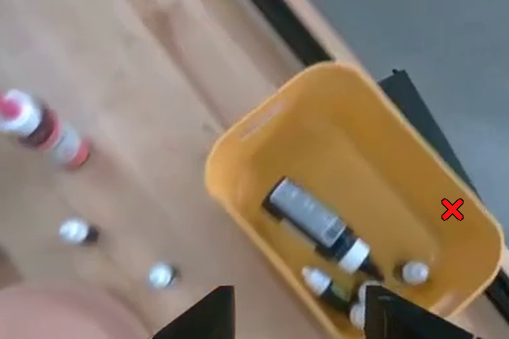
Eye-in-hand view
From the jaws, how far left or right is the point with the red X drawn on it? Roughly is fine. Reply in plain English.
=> The side-to-side move that centers the gripper on the point with the red X drawn on it is 14 centimeters to the right.
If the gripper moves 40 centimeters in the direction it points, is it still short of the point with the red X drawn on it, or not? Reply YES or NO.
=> NO
